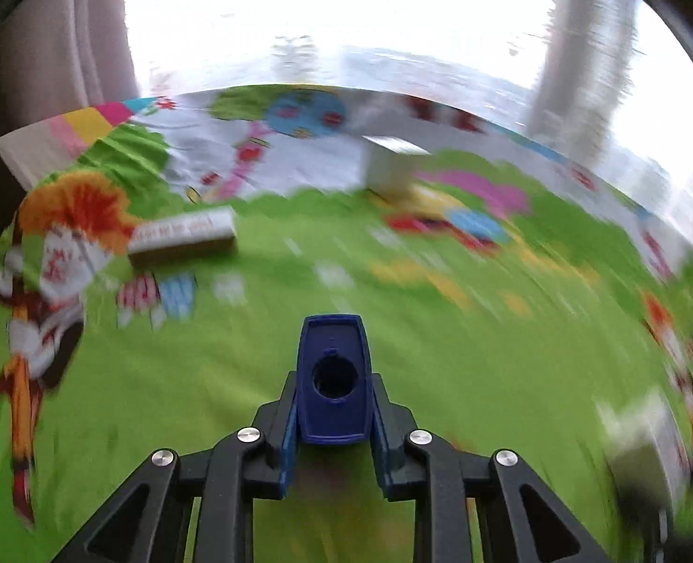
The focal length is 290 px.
Depth estimate for the surface at (91, 403), please.

Roughly 9.8 cm.

Compute the depth of the surface at (341, 123) in camera coordinates.

Estimated at 30.9 cm.

From the camera, how far is the surface at (486, 112)?

About 32.5 cm.

Depth of the surface at (362, 350) from the viewer?

I'd say 9.9 cm.

Determine whether the surface at (159, 194) is located at a distance greater than 40 cm from the camera. Yes or no?

No

